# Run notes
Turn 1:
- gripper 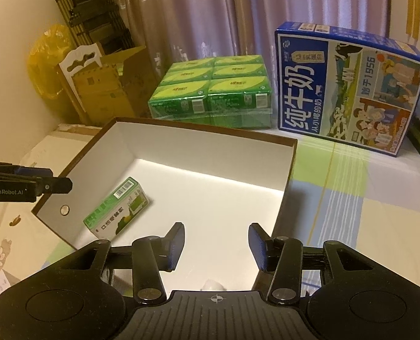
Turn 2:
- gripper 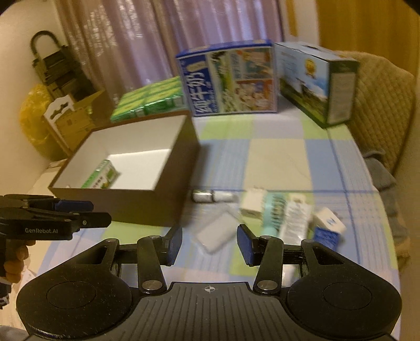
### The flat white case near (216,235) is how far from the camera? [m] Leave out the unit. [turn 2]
0.351

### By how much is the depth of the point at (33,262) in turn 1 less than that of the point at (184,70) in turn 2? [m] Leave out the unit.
0.164

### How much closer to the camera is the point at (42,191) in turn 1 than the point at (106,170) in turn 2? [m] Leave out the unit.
0.294

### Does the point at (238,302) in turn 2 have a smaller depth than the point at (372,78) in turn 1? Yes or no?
yes

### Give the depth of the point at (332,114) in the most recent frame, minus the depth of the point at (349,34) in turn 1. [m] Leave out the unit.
0.154

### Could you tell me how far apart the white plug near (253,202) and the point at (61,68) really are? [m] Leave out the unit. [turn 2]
2.083

